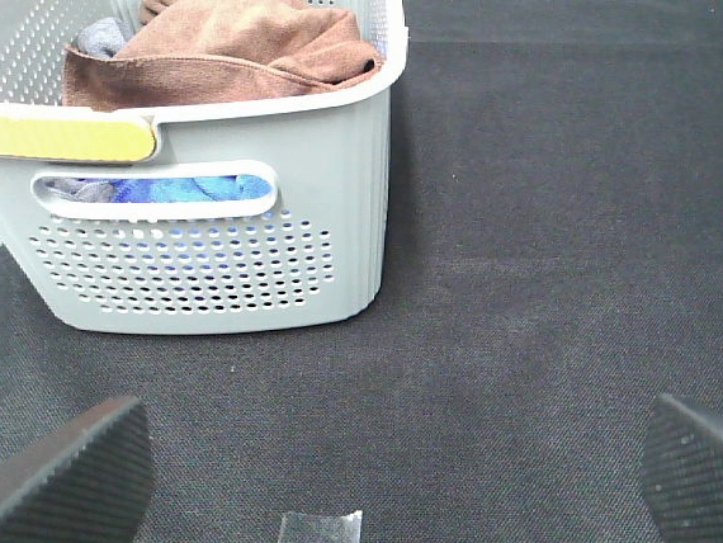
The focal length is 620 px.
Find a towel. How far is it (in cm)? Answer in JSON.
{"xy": [208, 51], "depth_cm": 47.7}
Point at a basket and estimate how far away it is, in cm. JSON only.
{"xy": [288, 259], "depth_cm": 37.2}
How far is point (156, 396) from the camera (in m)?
0.401
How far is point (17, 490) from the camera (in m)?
0.083
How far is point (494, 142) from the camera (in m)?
0.580
